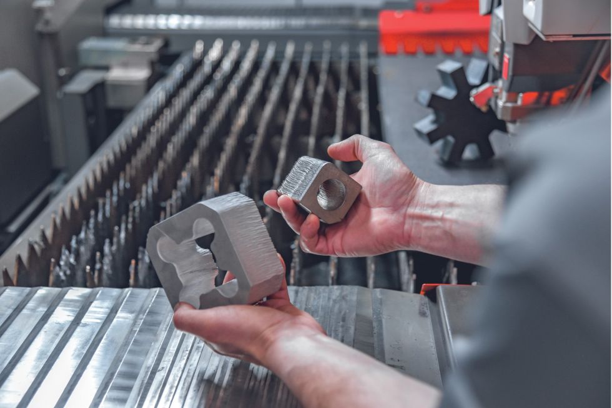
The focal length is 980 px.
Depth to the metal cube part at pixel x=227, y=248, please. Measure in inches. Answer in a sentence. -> In this image, the depth of the metal cube part at pixel x=227, y=248 is roughly 36.3 inches.
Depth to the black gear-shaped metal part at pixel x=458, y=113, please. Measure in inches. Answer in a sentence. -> In this image, the depth of the black gear-shaped metal part at pixel x=458, y=113 is roughly 54.3 inches.
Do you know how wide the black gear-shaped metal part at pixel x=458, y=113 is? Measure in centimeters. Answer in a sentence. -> The black gear-shaped metal part at pixel x=458, y=113 is approximately 14.2 centimeters in width.
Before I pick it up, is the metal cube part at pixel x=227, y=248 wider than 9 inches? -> No.
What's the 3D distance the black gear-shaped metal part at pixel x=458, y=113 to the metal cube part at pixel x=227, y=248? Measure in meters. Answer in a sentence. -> As the crow flies, the black gear-shaped metal part at pixel x=458, y=113 to the metal cube part at pixel x=227, y=248 is 0.567 meters.
